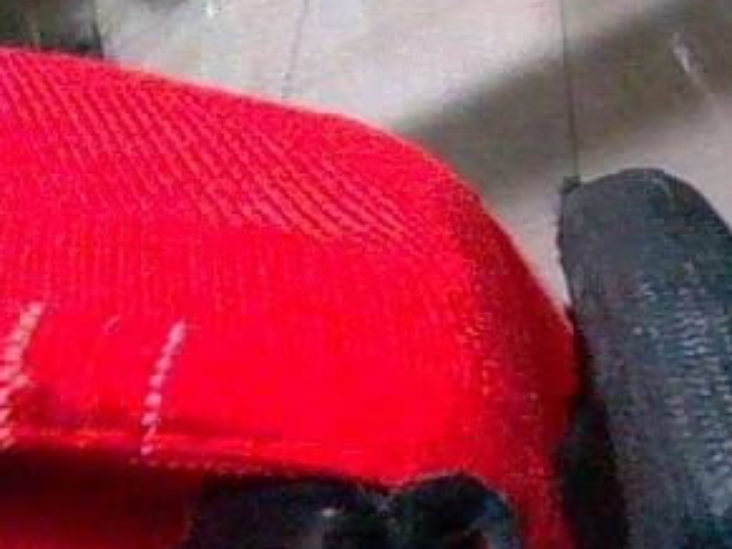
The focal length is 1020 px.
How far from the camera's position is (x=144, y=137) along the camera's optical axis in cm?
8.2

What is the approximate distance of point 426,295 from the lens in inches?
2.66

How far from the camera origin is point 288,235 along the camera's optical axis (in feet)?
0.228

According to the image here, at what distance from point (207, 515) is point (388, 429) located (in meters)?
0.011

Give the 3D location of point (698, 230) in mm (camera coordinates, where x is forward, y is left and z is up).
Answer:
(69, -23, 3)

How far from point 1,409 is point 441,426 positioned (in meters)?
0.026

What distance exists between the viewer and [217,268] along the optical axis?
6.6 centimetres

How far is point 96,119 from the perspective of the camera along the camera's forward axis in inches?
3.33

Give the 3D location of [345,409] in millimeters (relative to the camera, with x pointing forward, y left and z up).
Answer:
(61, 1, -8)

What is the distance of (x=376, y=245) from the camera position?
7.0 centimetres

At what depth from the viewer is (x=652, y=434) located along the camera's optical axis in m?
0.061

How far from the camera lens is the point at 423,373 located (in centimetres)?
6.4

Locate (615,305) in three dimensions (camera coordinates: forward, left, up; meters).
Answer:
(0.065, -0.016, -0.002)

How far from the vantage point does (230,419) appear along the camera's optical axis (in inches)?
2.37
